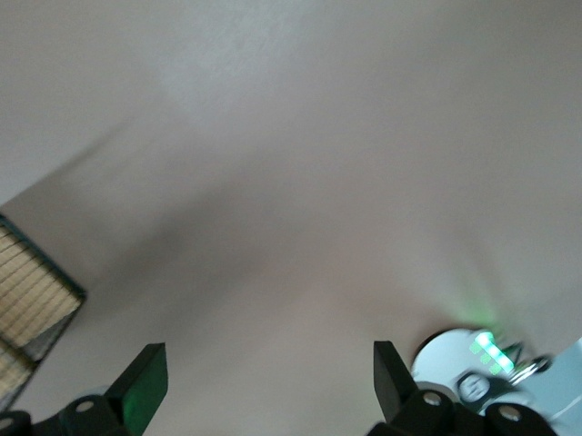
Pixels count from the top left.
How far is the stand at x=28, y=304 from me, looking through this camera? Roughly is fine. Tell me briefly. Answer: It's about 17 inches away.
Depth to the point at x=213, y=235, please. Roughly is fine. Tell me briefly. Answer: Approximately 20 inches.
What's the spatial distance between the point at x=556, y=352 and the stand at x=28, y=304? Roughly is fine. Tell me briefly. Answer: The distance is about 37 inches.
